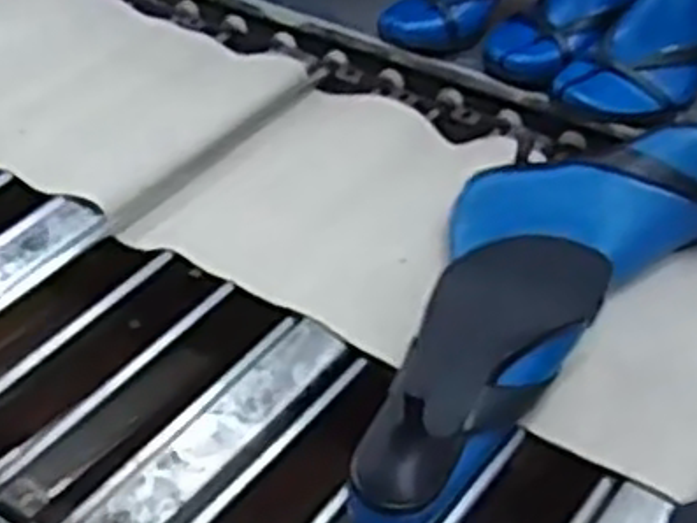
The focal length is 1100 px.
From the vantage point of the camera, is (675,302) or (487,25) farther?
(487,25)

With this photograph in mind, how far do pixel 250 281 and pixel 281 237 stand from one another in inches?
2.39

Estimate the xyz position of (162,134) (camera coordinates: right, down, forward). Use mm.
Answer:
(-181, -123, 1063)

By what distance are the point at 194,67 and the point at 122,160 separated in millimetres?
177

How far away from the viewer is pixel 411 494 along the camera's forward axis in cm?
69.3

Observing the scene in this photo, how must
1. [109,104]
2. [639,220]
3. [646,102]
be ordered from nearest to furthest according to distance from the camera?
[639,220], [646,102], [109,104]

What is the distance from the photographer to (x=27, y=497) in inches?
27.93

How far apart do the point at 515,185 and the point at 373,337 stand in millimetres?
171

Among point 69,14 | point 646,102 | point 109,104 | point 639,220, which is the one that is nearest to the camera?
point 639,220

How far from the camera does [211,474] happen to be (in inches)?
28.98

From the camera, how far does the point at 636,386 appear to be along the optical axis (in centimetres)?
84.8

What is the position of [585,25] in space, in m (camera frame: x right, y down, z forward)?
(0.218, -0.219, 1.057)

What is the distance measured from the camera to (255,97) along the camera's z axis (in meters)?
1.113

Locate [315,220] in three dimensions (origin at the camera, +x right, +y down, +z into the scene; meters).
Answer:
(-0.030, -0.036, 0.964)

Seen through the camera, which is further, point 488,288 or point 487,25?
point 487,25

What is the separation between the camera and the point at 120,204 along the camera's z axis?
974 millimetres

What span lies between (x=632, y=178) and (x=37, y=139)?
21.58 inches

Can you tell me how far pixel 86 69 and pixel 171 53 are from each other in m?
0.092

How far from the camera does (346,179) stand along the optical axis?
1.003m

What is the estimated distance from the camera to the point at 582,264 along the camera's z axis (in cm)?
80.1

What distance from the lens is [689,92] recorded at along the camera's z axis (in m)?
1.013

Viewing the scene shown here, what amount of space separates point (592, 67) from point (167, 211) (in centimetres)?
39.8

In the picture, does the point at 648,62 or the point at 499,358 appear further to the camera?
the point at 648,62
